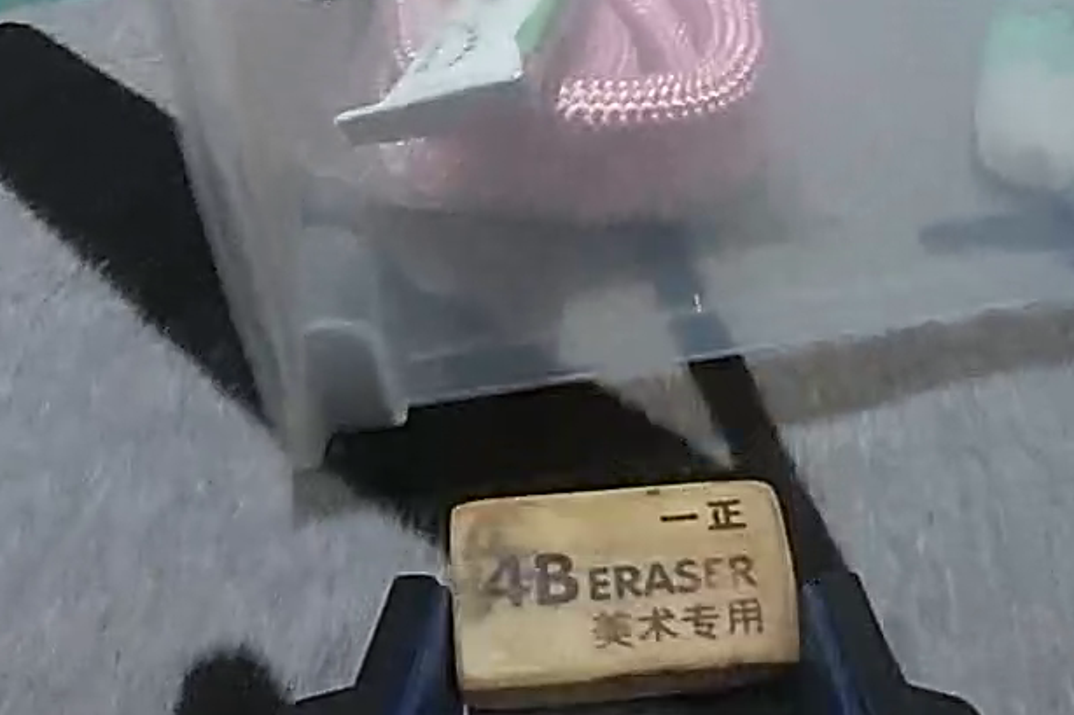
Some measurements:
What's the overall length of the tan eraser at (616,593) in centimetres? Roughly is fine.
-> 4 centimetres
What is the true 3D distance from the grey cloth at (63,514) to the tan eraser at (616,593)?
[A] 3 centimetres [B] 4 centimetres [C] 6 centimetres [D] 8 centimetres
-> D
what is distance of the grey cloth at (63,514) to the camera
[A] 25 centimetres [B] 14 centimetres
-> B
